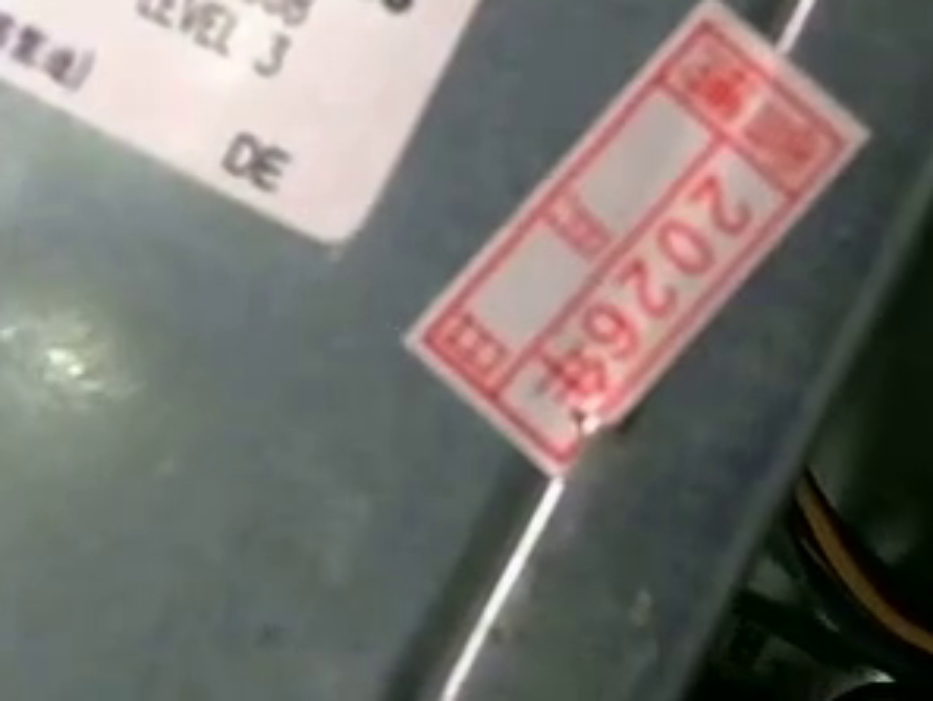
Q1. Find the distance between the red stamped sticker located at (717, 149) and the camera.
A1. 40 mm.

